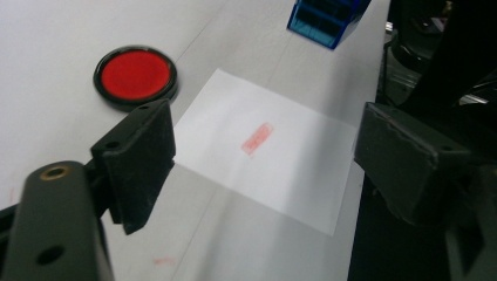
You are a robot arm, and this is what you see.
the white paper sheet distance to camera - 22 centimeters.
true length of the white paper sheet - 15 centimeters.
